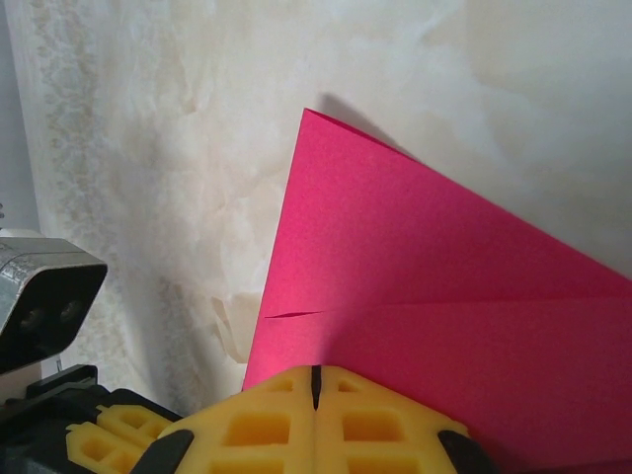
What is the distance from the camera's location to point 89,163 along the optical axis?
252 millimetres

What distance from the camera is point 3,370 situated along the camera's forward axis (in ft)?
0.443

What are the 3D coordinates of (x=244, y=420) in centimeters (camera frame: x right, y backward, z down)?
(-1.3, -7.0, 3.2)

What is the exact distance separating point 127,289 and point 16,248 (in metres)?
0.101

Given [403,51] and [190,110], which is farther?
[190,110]

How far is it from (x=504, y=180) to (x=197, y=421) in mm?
64

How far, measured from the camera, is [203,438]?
6.1 cm

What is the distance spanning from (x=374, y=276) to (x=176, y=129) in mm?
103

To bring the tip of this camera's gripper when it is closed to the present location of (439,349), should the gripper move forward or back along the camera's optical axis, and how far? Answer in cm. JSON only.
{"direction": "back", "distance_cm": 2.5}

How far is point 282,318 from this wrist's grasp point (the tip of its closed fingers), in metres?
0.020

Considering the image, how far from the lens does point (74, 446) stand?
0.131 meters

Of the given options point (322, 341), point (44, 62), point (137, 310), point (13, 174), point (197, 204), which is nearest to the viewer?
point (322, 341)

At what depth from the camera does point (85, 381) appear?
193mm

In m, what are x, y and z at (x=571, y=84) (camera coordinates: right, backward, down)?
(0.033, -0.050, -0.020)

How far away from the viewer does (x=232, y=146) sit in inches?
4.52

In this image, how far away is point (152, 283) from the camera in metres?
0.189

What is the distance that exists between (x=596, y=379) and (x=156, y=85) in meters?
0.162

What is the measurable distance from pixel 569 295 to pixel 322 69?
6.3 cm

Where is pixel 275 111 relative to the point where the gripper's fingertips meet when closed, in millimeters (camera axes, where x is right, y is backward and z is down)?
(-11, -4, -68)

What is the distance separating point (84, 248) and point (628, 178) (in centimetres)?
34.1

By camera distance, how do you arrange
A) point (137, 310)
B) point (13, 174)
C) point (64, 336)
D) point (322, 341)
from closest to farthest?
point (322, 341) < point (64, 336) < point (137, 310) < point (13, 174)

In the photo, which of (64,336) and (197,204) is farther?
(64,336)

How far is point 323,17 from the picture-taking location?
3.16 inches

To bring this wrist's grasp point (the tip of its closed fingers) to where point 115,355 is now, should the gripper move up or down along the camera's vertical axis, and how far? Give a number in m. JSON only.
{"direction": "down", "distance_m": 0.048}

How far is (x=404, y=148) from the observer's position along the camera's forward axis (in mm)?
71

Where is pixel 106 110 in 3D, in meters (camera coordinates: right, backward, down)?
(-0.112, -0.206, -0.070)

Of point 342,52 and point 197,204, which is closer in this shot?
point 342,52
